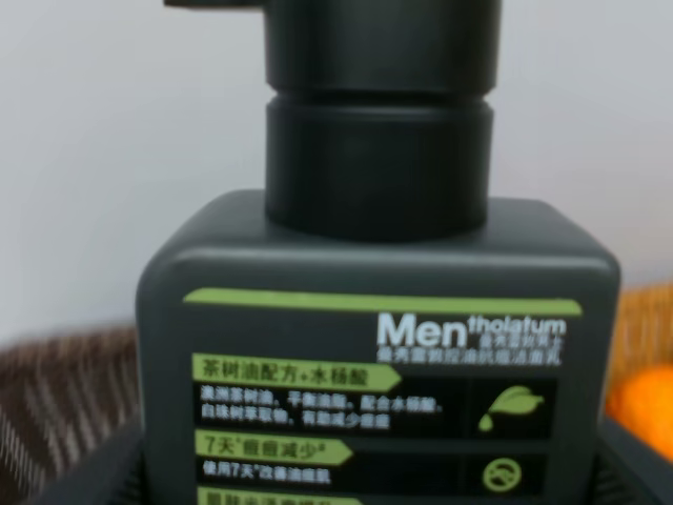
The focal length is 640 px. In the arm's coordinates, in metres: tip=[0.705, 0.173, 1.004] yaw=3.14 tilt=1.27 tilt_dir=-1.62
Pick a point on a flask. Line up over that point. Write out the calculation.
Flask: at (372, 347)
Spot straight below the gripper: (358, 410)
Offset right in the image: about -0.006 m (measured in the arm's xy plane; from this camera angle, the point appears right of the landing spot)
Offset up in the image: about -0.026 m (measured in the arm's xy plane; from this camera angle, the point appears above the landing spot)
Image right, in the arm's axes = (cos(yaw), sin(yaw)) = (cos(3.14), sin(3.14)) = (-1.000, 0.002)
Image up, in the arm's axes = (-sin(yaw), cos(yaw)) = (-0.002, -1.000)
Move = offset right * image right + offset up * image up = -0.006 * (-1.000, 0.002) + (-0.026) * (-0.002, -1.000) = (0.006, 0.026) m
Target = tip + move = (0.705, 0.173) + (0.006, 0.026) = (0.711, 0.199) m
Length of the move = sqrt(0.006^2 + 0.026^2) = 0.027 m
Lined up already (within 0.02 m)? 0.027 >= 0.02, so no
